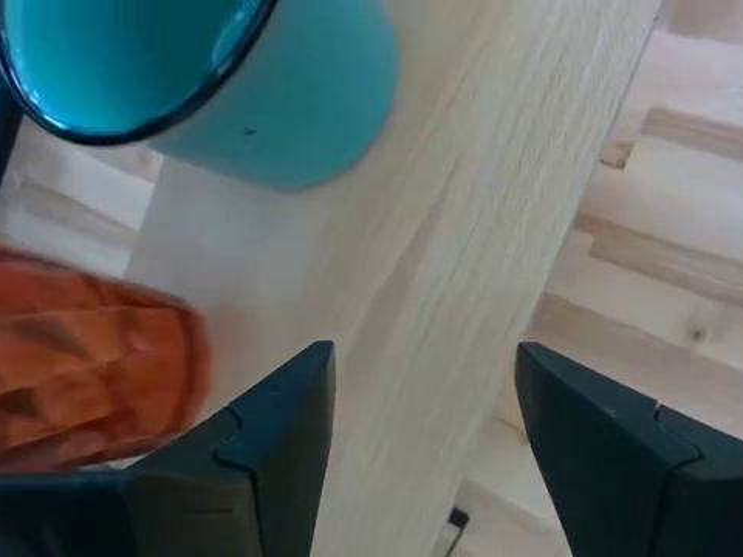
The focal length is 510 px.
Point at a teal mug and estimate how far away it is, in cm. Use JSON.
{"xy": [249, 82], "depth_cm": 13.3}
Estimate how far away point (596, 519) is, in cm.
7.6
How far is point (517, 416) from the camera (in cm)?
33.4
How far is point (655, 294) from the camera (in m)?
0.304
